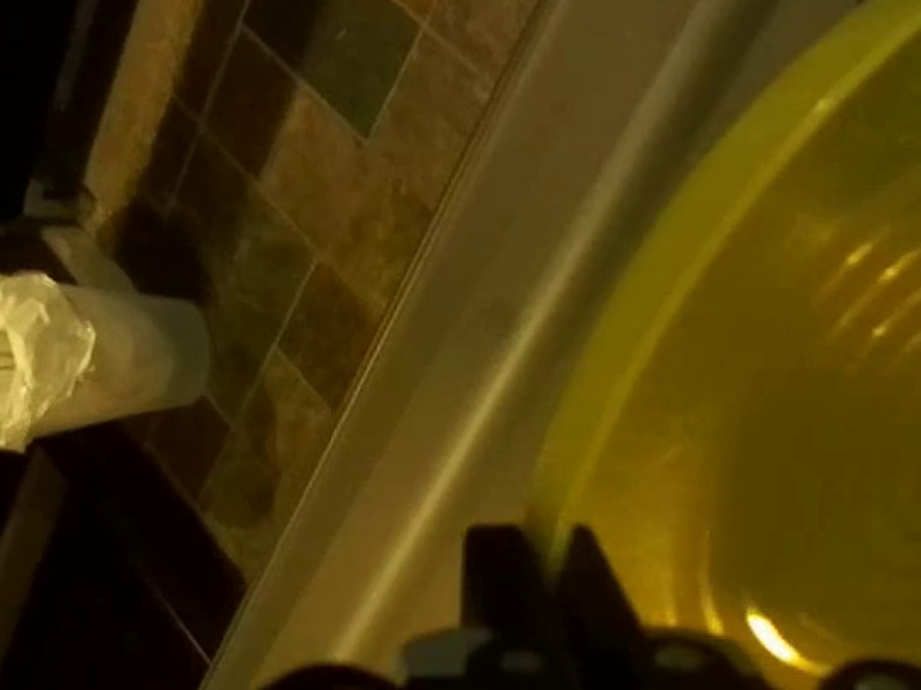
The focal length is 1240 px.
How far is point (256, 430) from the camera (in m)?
1.801
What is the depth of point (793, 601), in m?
0.209
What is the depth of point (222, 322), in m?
1.837
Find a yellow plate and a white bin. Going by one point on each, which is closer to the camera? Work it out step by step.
Yellow plate: at (911, 313), depth ~ 18.8 cm
White bin: at (66, 354), depth ~ 165.3 cm
Depths: 18.8 < 165.3
Closer to the camera: yellow plate
